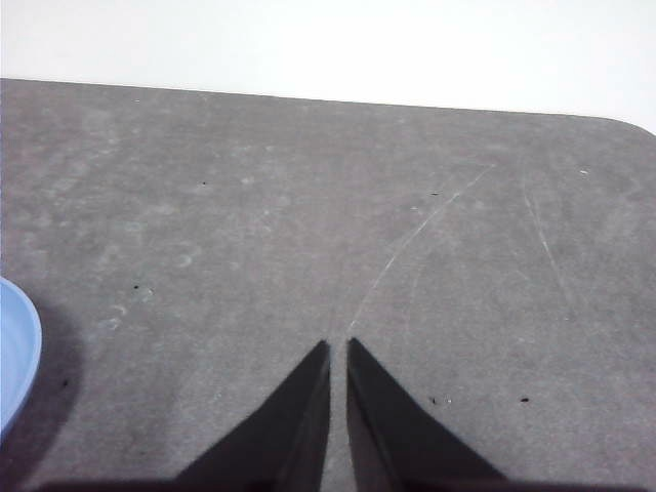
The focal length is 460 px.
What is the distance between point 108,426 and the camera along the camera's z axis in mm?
228

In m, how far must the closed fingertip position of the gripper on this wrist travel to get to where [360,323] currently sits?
0.18

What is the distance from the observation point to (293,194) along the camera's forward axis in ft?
1.45

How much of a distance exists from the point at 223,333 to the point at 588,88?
2.188ft

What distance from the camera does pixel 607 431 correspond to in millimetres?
250

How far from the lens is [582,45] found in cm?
65.5

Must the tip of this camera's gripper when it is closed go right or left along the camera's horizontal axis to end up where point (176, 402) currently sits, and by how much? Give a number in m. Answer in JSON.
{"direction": "left", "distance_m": 0.084}

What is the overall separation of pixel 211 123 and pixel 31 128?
196 millimetres

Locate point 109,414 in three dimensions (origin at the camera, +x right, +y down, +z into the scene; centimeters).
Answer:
(-11.4, 8.6, 23.3)

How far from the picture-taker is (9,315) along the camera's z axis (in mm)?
255

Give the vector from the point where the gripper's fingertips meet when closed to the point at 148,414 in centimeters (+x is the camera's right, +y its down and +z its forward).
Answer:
(-9.6, 5.7, 11.2)

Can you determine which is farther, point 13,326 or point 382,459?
point 13,326

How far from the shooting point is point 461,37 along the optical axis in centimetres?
64.7

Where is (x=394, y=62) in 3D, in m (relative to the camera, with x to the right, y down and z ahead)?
(0.083, -0.262, 0.664)

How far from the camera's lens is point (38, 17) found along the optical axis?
2.026 feet

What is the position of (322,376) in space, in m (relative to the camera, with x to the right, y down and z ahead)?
(-0.003, 0.029, 0.100)

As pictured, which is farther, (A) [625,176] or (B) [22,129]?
(A) [625,176]

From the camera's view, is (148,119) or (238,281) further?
(148,119)

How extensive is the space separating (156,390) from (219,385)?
1.29 inches

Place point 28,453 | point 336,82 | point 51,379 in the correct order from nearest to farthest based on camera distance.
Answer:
point 28,453, point 51,379, point 336,82

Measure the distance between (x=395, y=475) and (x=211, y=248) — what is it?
12.17 inches

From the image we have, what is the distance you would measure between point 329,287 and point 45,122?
425 mm

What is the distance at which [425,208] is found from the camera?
441mm

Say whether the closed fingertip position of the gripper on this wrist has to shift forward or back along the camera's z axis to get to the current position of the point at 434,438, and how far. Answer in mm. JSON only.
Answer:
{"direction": "back", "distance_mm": 47}

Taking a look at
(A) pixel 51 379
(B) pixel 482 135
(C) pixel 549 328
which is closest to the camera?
(A) pixel 51 379

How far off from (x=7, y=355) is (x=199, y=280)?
4.58 inches

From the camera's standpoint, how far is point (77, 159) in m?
0.46
